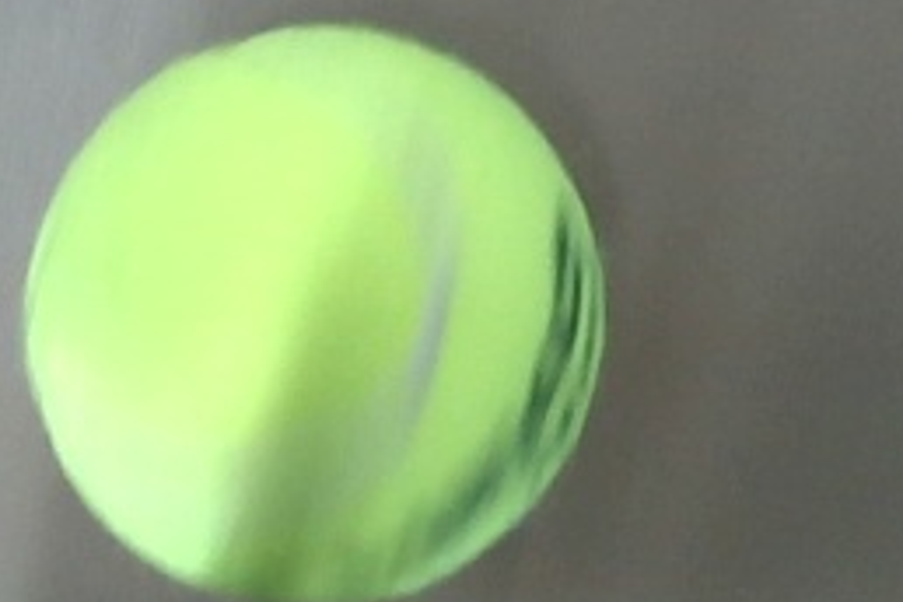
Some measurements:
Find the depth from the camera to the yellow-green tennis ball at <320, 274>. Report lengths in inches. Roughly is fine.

6 in from the camera.

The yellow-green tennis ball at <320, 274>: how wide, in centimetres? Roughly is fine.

Probably around 7 cm.

